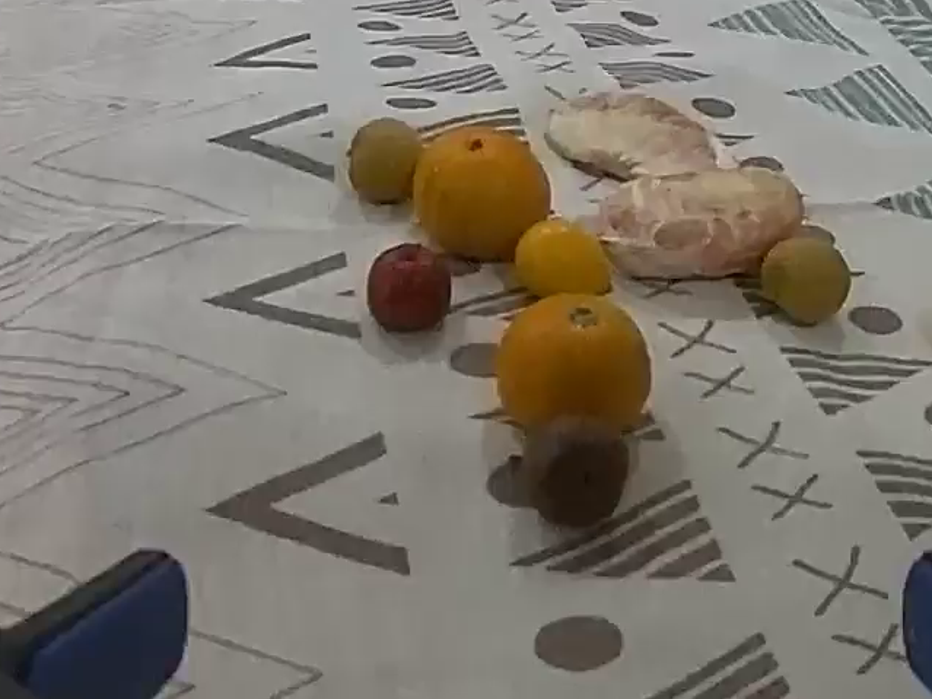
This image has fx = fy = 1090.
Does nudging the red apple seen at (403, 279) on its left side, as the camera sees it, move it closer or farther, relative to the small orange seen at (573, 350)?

closer

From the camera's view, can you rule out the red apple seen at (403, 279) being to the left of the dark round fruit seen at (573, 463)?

no

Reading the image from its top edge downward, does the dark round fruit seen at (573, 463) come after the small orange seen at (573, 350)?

yes

